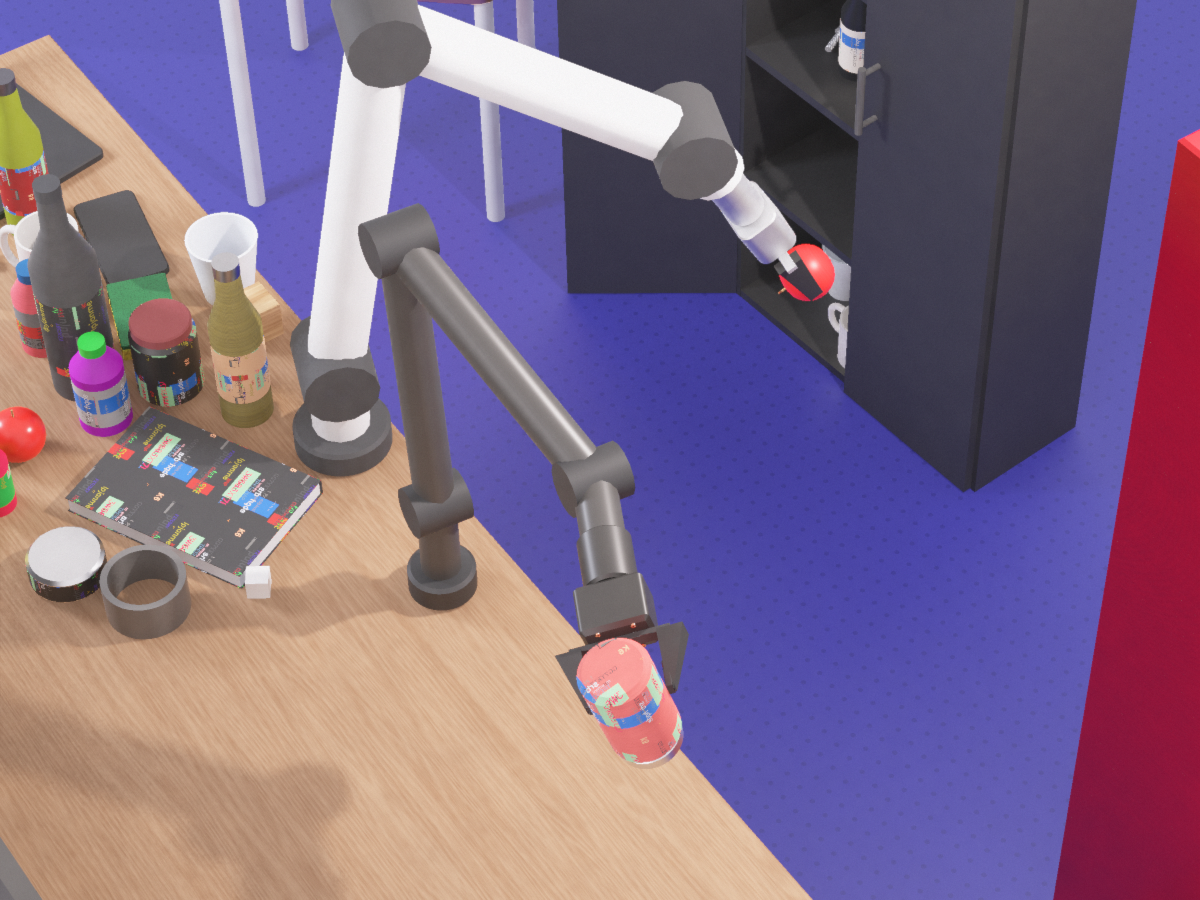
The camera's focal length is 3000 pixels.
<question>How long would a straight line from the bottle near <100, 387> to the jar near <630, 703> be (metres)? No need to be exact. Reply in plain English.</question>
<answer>The actual distance between the bottle near <100, 387> and the jar near <630, 703> is close to 0.9 m.</answer>
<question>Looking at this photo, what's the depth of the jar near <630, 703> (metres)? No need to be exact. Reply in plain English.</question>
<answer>The camera is separated from the jar near <630, 703> by 2.7 m.</answer>
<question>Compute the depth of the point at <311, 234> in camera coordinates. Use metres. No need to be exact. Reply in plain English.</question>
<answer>Seen from the camera, the point at <311, 234> lies at a depth of 4.7 m.</answer>
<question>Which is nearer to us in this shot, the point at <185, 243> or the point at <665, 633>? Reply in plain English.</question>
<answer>Looking at the point at <185, 243> and the point at <665, 633>, what sits nearer the lens is the point at <665, 633>.</answer>
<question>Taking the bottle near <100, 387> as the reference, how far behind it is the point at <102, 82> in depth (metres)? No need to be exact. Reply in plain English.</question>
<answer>Relative to the camera, the point at <102, 82> is deeper than the bottle near <100, 387> by 1.6 m.</answer>
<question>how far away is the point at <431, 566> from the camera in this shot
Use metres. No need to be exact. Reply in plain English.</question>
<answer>The point at <431, 566> is at a depth of 3.2 m.</answer>
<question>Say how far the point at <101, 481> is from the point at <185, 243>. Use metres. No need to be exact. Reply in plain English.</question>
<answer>Measured point to point, the point at <101, 481> and the point at <185, 243> are 0.3 m apart.</answer>
